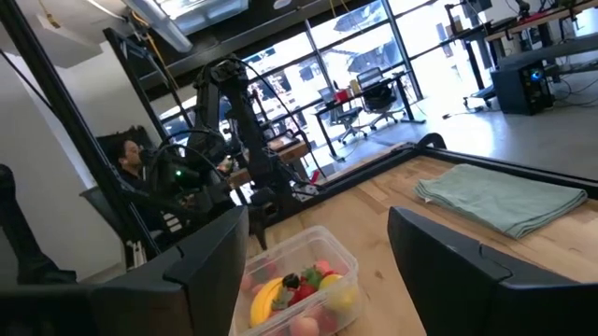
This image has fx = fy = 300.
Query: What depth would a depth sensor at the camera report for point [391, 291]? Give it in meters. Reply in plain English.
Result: Roughly 0.38 meters from the viewpoint.
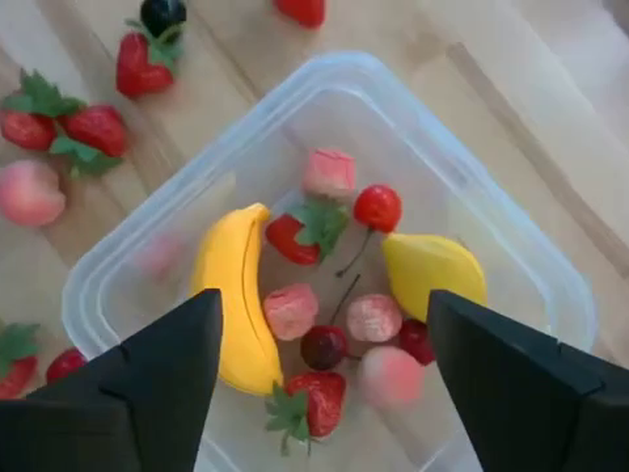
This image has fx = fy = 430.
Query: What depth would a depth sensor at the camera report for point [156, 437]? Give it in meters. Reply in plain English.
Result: Roughly 0.06 meters from the viewpoint.
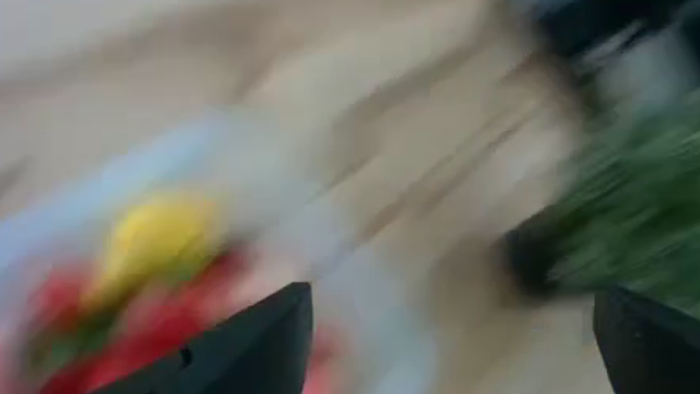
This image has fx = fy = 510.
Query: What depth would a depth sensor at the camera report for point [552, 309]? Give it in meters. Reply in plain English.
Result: Roughly 0.48 meters from the viewpoint.
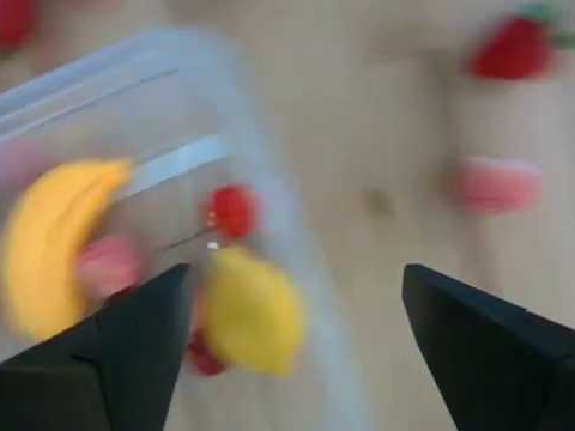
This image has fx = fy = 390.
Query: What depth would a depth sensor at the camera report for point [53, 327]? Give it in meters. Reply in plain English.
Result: Roughly 0.18 meters from the viewpoint.
